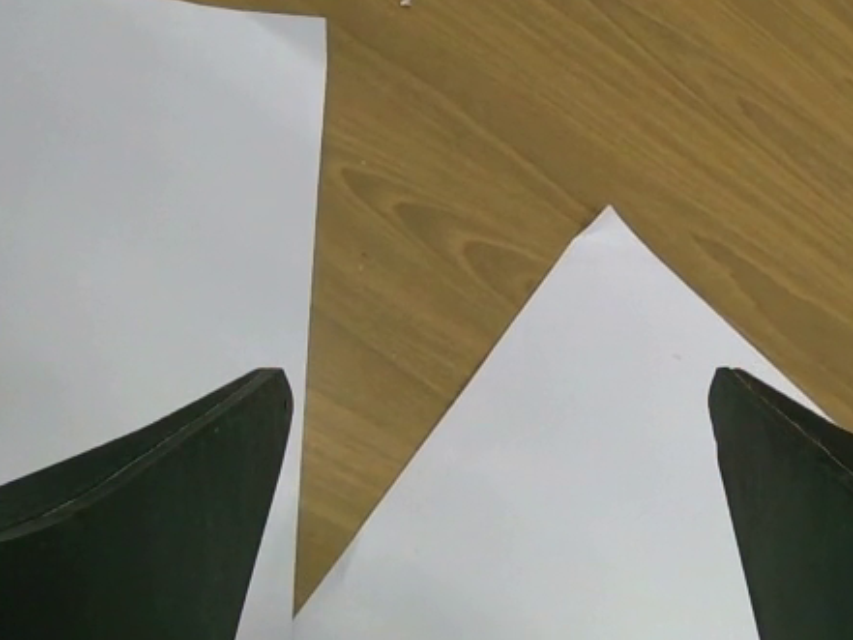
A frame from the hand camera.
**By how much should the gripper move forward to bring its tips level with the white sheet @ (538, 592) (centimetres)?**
~2.9 centimetres.

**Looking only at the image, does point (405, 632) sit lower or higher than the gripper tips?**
Lower.

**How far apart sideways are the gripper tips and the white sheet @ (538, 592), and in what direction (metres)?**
Right 0.010 metres.

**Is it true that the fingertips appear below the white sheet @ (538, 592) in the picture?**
No.

